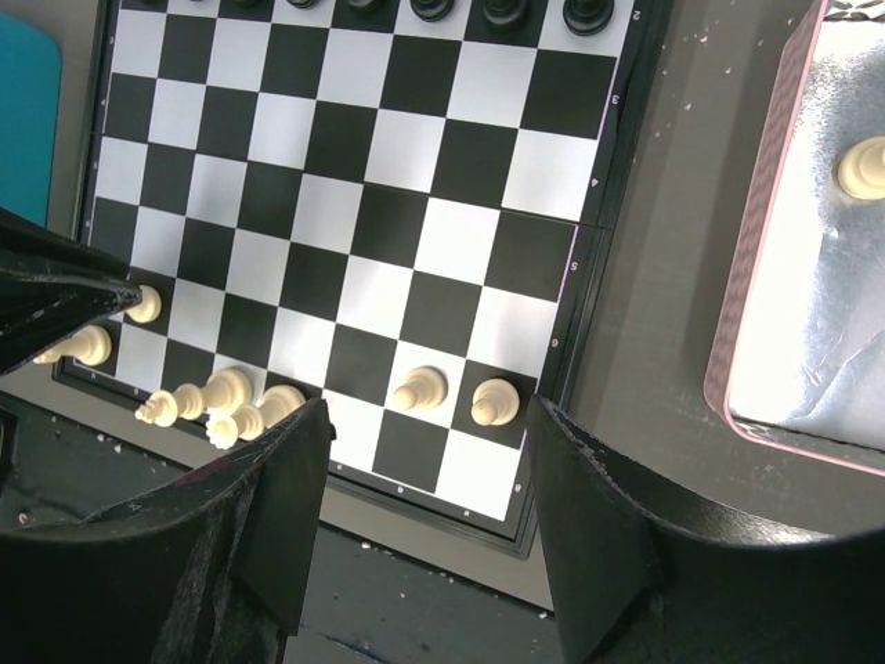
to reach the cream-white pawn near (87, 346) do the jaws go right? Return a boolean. false
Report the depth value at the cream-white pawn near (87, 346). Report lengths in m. 0.318
